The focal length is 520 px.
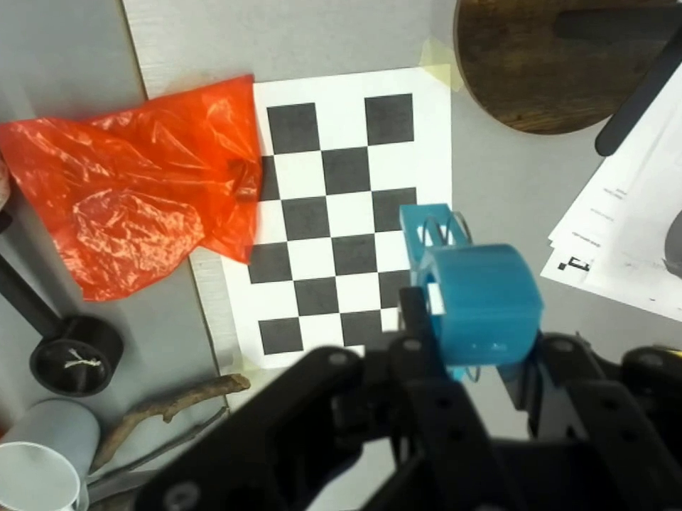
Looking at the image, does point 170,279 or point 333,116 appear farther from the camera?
point 170,279

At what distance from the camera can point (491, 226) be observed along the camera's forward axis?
1.556 ft

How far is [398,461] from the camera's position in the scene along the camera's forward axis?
4.39 inches

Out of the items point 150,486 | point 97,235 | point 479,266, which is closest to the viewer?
point 150,486

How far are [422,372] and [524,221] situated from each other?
391 millimetres

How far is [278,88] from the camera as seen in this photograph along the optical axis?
0.423 m

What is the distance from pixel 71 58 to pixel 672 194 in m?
0.519

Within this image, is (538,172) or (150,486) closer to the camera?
(150,486)

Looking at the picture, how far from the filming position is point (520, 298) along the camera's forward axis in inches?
5.20

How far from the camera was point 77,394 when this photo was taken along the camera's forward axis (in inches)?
19.10

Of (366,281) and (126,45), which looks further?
(366,281)

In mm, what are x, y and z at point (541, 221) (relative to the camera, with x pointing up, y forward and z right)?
(31, 473, 184)

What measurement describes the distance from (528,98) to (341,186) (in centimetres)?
16.8

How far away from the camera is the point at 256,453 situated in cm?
9.2

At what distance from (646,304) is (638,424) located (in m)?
0.490

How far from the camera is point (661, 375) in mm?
111

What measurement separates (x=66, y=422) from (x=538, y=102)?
514 mm

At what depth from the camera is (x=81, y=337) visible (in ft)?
1.551

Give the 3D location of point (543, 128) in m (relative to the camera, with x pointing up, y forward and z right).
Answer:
(0.104, 0.420, 0.166)

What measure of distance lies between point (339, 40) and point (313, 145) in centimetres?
8.6

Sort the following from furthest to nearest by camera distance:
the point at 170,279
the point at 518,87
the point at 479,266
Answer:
the point at 170,279, the point at 518,87, the point at 479,266

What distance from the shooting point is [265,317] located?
1.667 ft

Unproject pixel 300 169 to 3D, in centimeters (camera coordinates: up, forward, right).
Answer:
(7.4, 45.0, -3.5)
